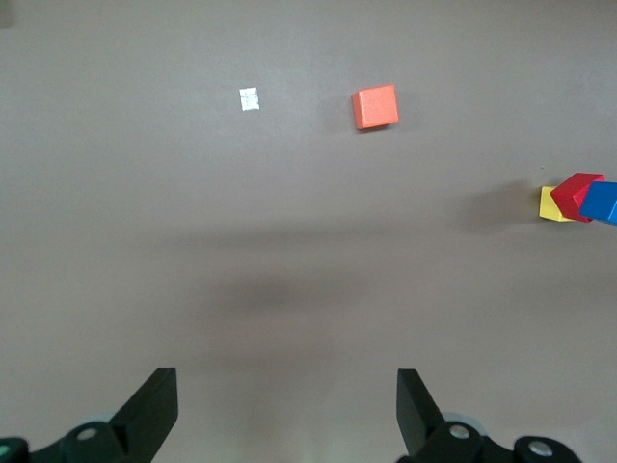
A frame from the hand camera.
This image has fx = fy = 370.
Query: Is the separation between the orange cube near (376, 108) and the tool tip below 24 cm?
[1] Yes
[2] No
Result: 2
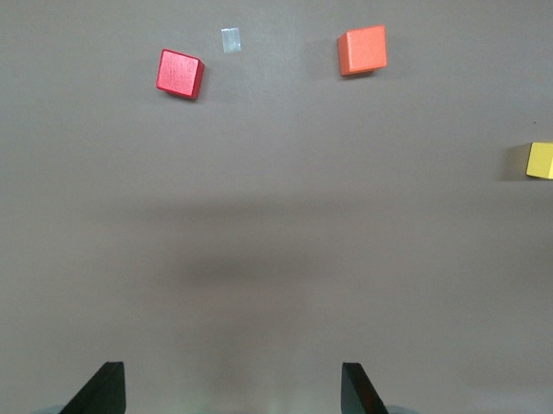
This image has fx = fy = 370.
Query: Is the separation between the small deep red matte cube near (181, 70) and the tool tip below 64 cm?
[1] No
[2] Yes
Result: 2
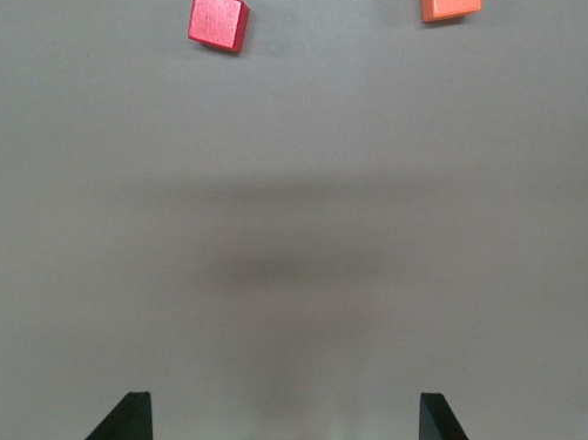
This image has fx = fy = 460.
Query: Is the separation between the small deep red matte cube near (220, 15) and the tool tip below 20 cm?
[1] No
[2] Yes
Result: 1
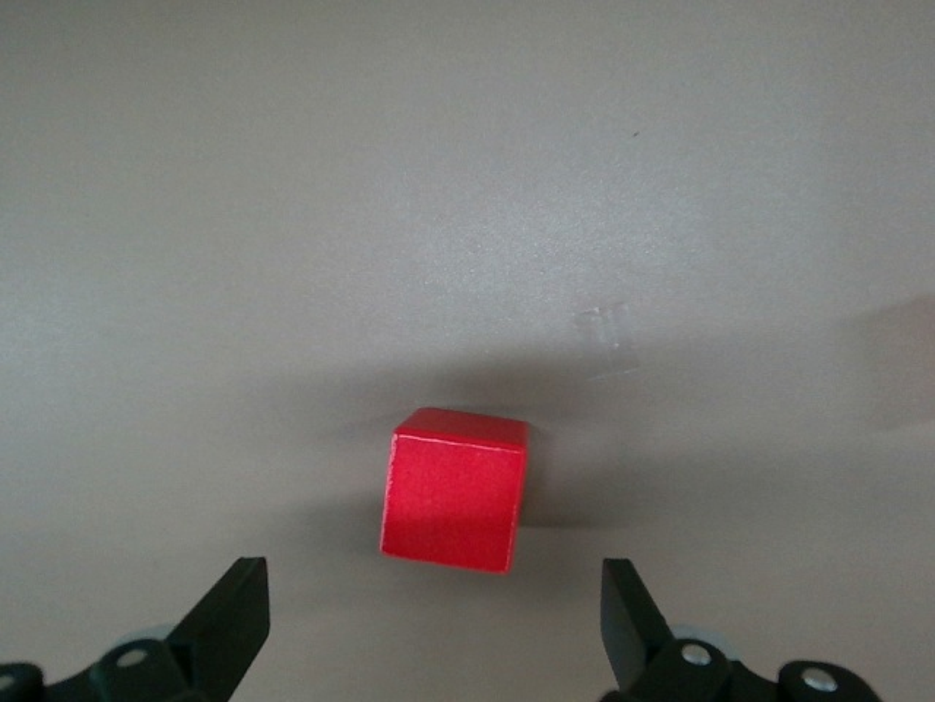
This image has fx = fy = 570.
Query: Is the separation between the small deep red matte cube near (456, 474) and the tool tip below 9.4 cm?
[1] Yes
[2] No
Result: 1
